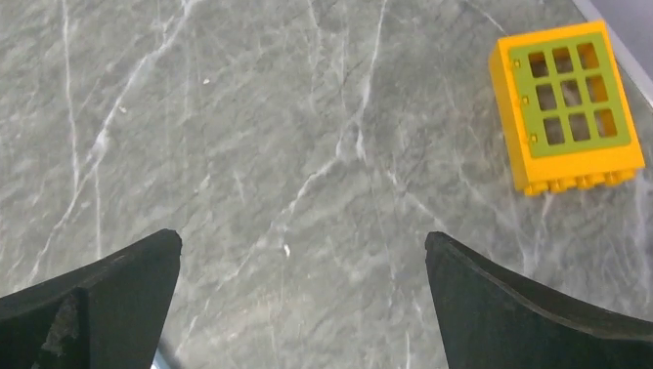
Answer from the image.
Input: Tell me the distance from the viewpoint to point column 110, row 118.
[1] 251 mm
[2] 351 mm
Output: [2]
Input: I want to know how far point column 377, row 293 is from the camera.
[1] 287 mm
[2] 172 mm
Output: [1]
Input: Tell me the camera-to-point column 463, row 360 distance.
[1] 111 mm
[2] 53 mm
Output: [1]
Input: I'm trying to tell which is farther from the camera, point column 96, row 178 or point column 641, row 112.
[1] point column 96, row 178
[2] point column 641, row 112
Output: [1]
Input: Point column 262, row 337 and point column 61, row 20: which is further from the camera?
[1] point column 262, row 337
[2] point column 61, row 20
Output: [2]
